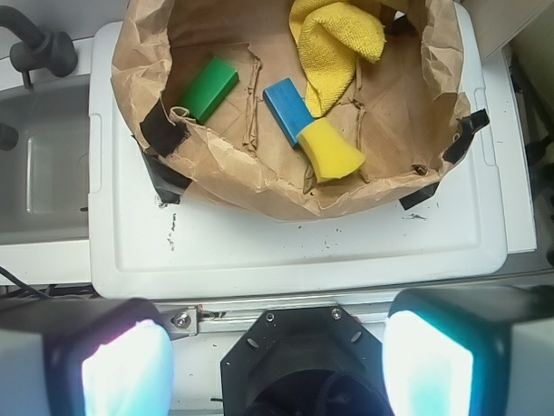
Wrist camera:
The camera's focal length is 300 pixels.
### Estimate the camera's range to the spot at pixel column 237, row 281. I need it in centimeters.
The depth is 28.4 centimeters.

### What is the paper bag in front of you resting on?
A white plastic surface

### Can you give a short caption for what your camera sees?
Colorful blocks and a yellow cloth in a paper bag

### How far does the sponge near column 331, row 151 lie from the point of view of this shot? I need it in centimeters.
The depth is 25.4 centimeters.

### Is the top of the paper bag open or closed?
Open

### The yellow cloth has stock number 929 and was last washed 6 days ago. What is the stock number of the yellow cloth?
929

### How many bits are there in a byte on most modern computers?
Eight

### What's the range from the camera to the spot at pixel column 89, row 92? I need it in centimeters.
About 30.3 centimeters from the camera.

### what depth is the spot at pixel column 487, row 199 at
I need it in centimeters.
29.4 centimeters from the camera.

